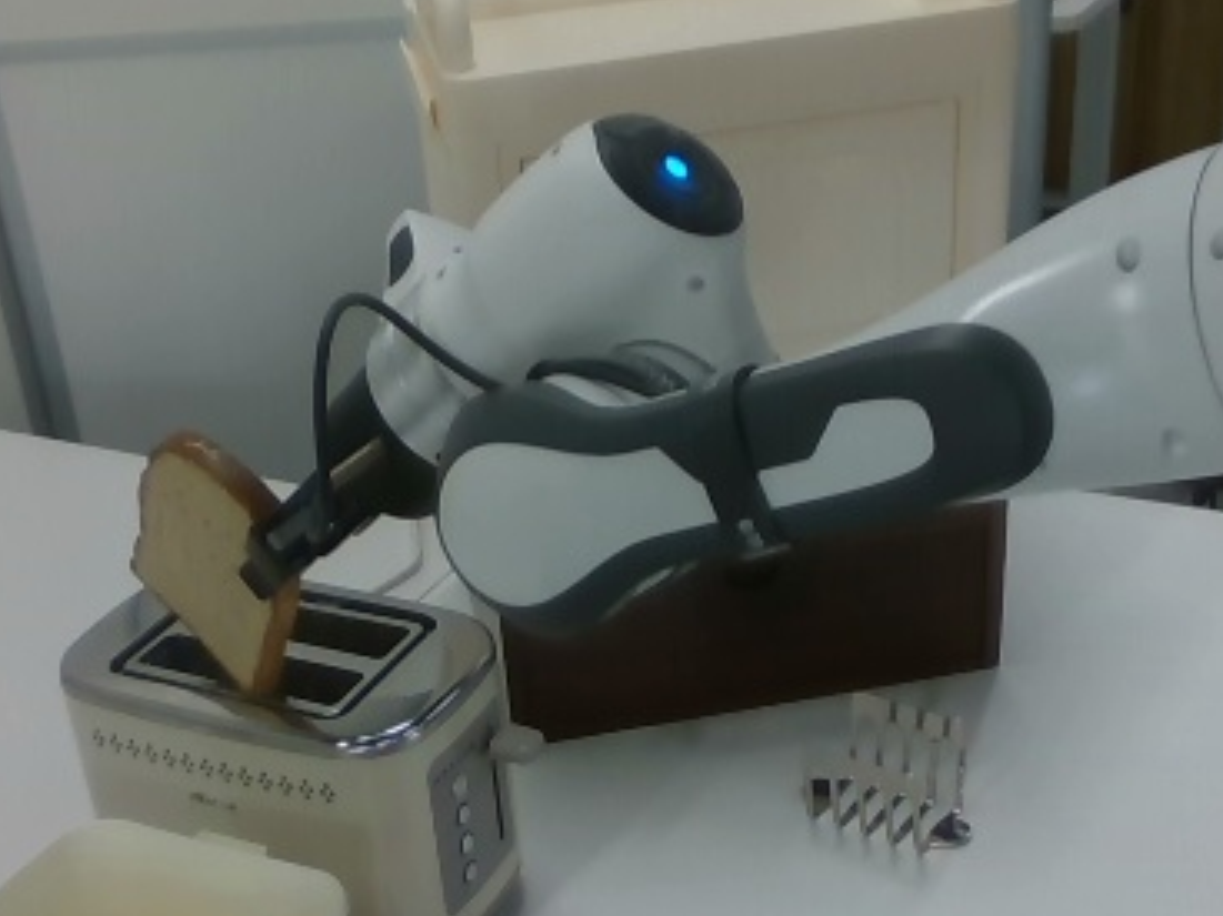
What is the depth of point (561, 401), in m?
0.780
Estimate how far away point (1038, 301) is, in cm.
67.3
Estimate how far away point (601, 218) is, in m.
0.803
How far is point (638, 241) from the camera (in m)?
0.803
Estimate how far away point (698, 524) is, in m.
0.740
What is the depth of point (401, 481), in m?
0.943
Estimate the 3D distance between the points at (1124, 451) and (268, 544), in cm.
43.5
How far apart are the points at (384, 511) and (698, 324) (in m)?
0.206
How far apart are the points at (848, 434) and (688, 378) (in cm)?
13.6
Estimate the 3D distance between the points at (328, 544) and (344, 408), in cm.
8.7
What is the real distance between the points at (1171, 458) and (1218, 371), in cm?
3.9
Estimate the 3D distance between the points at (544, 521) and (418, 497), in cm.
20.1
